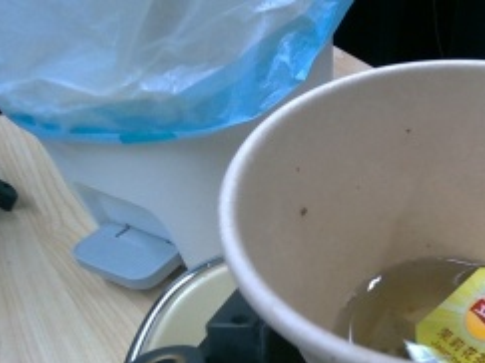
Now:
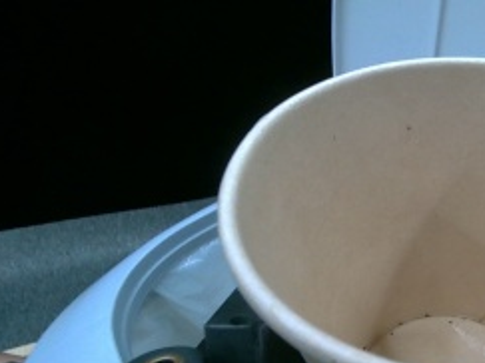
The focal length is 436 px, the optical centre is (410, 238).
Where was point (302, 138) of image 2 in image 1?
moved
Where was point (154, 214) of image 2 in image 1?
out of view
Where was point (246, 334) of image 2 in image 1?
on the gripper
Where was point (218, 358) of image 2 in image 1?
on the gripper
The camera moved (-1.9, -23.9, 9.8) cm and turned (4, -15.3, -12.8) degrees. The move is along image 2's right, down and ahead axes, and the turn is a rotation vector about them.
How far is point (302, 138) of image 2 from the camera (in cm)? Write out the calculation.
Same point in image 1: it moved, so can't triangulate
Estimated depth ≈ 8.1 cm
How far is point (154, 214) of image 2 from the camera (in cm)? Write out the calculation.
Same point in image 1: out of view, so can't triangulate
Estimated depth ≈ 144.7 cm
